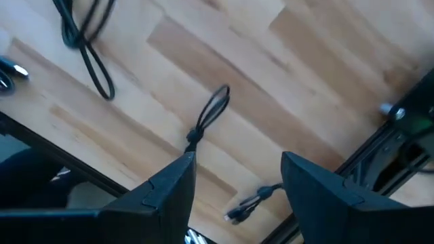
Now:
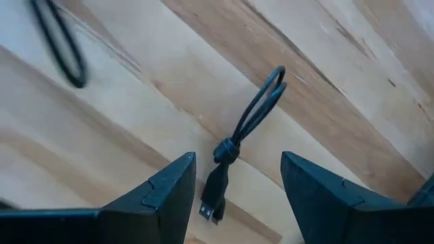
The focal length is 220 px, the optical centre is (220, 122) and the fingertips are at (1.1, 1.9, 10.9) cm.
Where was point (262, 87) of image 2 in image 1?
[212, 94]
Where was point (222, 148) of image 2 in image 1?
[190, 132]
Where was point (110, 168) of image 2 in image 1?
[129, 142]
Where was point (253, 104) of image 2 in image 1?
[207, 106]
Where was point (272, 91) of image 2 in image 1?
[221, 98]
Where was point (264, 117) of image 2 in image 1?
[220, 114]
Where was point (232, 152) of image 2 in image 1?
[196, 135]
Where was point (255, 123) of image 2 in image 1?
[213, 118]
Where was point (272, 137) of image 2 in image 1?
[226, 127]
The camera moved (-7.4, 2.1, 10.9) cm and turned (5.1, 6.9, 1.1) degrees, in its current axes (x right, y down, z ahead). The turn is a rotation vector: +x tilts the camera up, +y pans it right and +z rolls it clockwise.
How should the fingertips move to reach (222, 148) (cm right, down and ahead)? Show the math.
In image 1: (190, 132)
Lens distortion: small
Without the rotation = (190, 132) rotated by (-5.1, -6.9, -1.1) degrees = (162, 153)
Disparity in x = 162 - 222 = -60 px
Pixels from centre = 162 - 220 = -58 px
Depth = (focal length * move right - pixels from centre * move ahead) / disparity = (220 * (-7.4) - (-58) * 10.9) / (-60) = (-1628 - (-632.2)) / (-60) = -995.8 / (-60) = 16.6 cm
Right of the camera = (x - centre x) * depth / focal length = (222 - 220) * 16.6 / 220 = 0.2 cm
Down from the camera = (y - centre y) * depth / focal length = (148 - 122) * 16.6 / 220 = 2.0 cm
From the fingertips = (right, down, depth) - fingertips = (0.2, 2.0, 16.6) - (1.1, 1.9, 10.9) = (-0.9, 0.1, 5.7) cm
Between the fingers? no
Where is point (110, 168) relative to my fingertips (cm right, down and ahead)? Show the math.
In image 1: (129, 142)
Lens distortion: small
Without the rotation = (129, 142) rotated by (-5.1, -6.9, -1.1) degrees = (95, 166)
Disparity in x = 95 - 110 = -15 px
Pixels from centre = 95 - 220 = -125 px
Depth = (focal length * move right - pixels from centre * move ahead) / disparity = (220 * (-7.4) - (-125) * 10.9) / (-15) = (-1628 - (-1362.5)) / (-15) = -265.5 / (-15) = 17.7 cm
Right of the camera = (x - centre x) * depth / focal length = (110 - 220) * 17.7 / 220 = -8.8 cm
Down from the camera = (y - centre y) * depth / focal length = (168 - 122) * 17.7 / 220 = 3.7 cm
From the fingertips = (right, down, depth) - fingertips = (-8.8, 3.7, 17.7) - (1.1, 1.9, 10.9) = (-9.9, 1.8, 6.8) cm
Between the fingers? no
